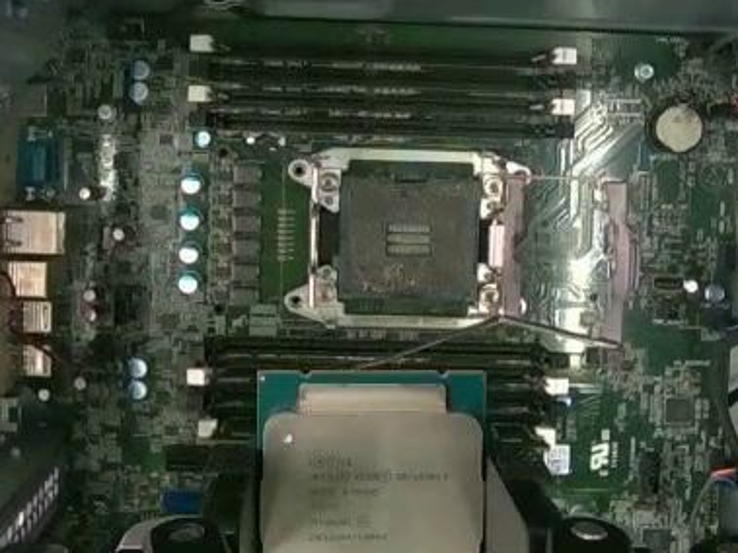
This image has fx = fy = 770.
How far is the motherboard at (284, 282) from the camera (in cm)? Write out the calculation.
True size: about 29.9 cm
Edges: (14, 279), (725, 288)
Size in the image = sqrt((725 - 14)^2 + (288 - 279)^2) = 711 px
Distance = focal length * true size / size in the image = 770 * 29.9 / 711 = 32.4 cm
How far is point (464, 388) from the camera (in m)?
0.153
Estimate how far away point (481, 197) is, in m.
0.331
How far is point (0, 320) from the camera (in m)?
0.302
